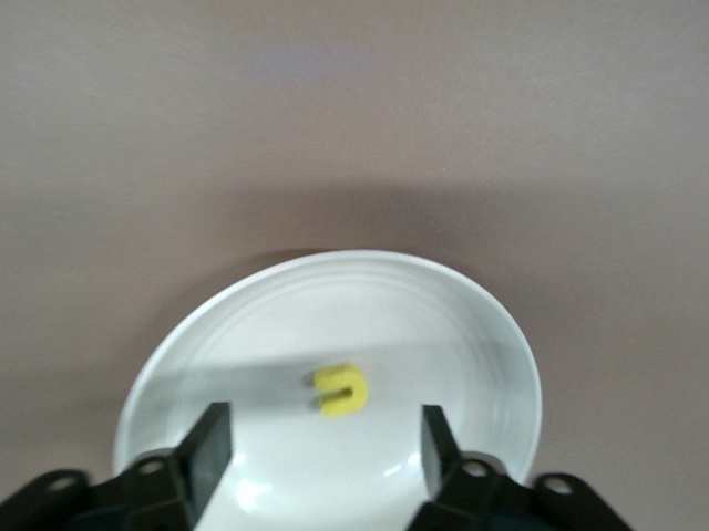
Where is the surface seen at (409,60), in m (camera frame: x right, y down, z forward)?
(0.022, -0.088, 0.180)

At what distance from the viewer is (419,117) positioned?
18.7 centimetres

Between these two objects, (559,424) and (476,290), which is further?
(559,424)

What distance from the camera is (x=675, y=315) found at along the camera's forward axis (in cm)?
24.4

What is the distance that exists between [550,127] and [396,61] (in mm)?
80

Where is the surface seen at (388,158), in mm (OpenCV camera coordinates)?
(14, -48, 189)

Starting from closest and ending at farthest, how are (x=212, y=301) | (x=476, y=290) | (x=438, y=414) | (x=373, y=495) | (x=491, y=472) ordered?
(x=491, y=472) → (x=438, y=414) → (x=212, y=301) → (x=476, y=290) → (x=373, y=495)

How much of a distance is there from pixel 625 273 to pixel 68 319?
10.78 inches

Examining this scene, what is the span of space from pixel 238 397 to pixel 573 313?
178mm

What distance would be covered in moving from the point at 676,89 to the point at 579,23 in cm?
6.3

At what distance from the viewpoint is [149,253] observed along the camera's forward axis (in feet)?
0.59

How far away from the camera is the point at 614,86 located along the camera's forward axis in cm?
20.1

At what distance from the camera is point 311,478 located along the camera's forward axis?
0.725 feet

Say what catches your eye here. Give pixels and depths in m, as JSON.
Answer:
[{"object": "beige plate", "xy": [487, 321], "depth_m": 0.200}]

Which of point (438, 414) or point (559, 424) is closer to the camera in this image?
point (438, 414)

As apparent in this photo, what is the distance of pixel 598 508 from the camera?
95 mm

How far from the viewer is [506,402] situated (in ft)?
0.72

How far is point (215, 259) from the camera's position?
0.611 feet
